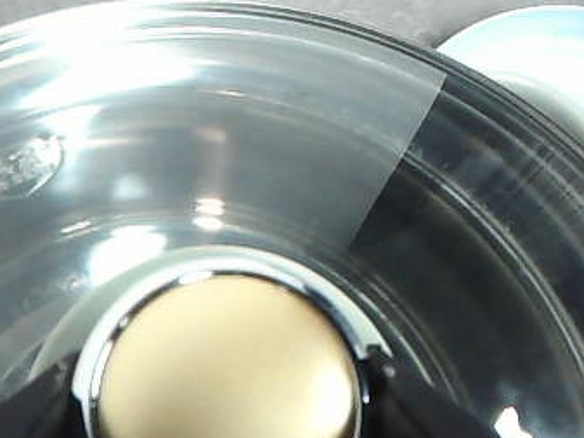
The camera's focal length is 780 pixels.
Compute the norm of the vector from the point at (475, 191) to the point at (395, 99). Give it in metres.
0.03 metres
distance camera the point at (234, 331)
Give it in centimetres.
11 centimetres
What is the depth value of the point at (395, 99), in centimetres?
20 centimetres
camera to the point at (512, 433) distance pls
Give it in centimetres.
19 centimetres
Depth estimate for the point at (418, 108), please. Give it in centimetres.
20 centimetres
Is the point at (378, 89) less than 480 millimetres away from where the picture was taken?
yes
